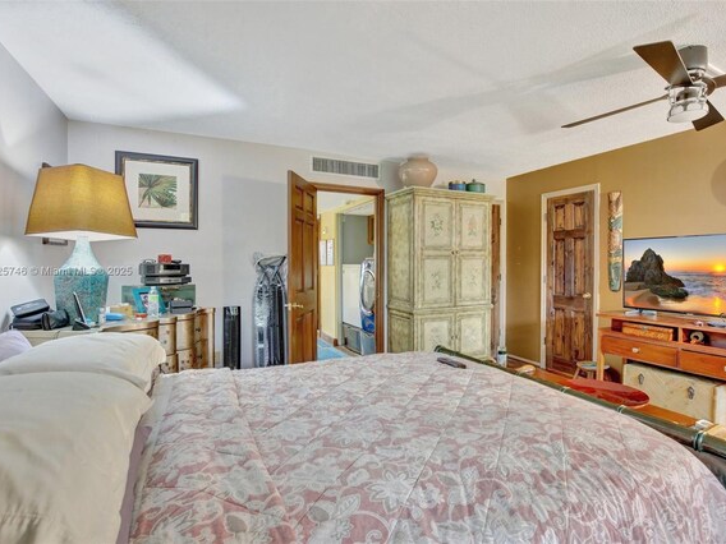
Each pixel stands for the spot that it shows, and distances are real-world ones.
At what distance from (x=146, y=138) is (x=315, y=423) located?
3.01 metres

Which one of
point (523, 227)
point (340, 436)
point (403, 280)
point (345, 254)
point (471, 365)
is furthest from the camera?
point (345, 254)

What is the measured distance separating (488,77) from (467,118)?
0.64m

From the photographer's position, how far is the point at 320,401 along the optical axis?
1445 mm

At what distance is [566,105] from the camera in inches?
103

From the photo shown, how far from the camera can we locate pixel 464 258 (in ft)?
13.1

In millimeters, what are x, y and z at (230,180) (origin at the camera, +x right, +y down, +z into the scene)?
(-1194, -830, 3475)

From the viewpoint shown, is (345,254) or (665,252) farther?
(345,254)

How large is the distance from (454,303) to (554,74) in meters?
2.30

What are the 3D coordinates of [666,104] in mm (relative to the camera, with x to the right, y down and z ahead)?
(2194, -1213, 2637)

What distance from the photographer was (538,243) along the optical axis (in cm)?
458

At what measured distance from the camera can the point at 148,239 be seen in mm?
3229

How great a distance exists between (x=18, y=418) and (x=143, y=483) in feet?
1.06

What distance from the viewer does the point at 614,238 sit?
147 inches

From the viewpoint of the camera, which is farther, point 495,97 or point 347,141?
point 347,141

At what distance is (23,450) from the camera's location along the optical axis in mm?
580

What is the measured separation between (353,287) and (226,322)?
248 centimetres

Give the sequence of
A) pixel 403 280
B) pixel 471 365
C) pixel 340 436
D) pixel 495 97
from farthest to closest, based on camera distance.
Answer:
pixel 403 280 > pixel 495 97 > pixel 471 365 > pixel 340 436

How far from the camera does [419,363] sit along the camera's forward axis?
200 cm

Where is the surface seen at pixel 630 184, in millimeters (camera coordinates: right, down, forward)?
(2660, -868, 3637)

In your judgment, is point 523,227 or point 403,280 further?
point 523,227

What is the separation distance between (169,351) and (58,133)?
5.79 ft

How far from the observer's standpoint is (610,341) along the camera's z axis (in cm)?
337
